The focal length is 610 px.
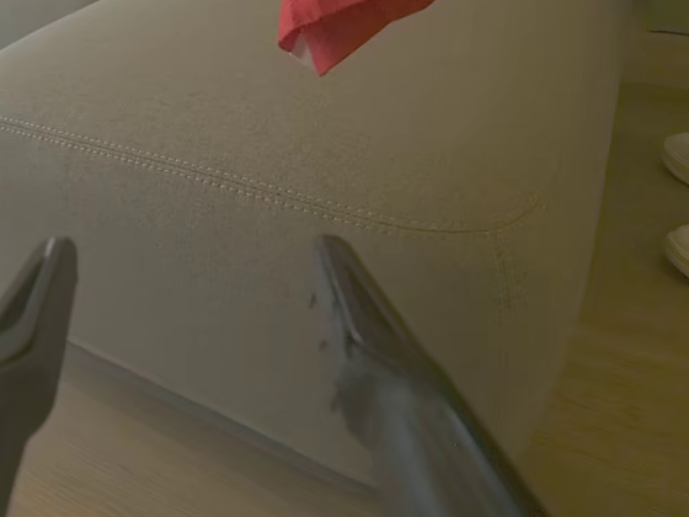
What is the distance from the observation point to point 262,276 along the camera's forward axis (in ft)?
1.319

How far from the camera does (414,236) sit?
37.5 centimetres

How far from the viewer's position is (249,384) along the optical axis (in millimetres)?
472

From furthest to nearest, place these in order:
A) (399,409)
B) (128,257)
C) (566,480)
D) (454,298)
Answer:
1. (566,480)
2. (128,257)
3. (454,298)
4. (399,409)

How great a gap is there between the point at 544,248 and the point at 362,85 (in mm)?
162

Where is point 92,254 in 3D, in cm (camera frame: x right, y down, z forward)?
(-20.0, -0.1, 45.9)

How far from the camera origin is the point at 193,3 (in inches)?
21.70

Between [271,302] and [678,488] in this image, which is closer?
[271,302]

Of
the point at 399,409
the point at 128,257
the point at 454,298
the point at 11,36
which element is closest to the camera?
the point at 399,409

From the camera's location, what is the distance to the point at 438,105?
429 millimetres

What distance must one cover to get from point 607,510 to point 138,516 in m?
0.423

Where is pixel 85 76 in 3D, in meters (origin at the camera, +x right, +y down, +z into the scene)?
(-0.214, -0.150, 0.462)

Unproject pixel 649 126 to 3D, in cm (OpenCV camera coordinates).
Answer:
(52.1, -23.5, 115.6)

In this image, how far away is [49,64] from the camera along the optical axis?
1.575 feet

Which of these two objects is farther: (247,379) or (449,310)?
(247,379)

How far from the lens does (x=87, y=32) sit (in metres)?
0.512

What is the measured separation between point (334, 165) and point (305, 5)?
14.9 centimetres

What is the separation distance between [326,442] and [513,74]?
0.307 meters

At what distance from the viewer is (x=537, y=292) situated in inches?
15.69

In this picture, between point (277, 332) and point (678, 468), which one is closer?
point (277, 332)

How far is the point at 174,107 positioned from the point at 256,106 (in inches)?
2.52

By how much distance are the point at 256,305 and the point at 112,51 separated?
263 mm

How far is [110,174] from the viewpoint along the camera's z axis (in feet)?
1.387
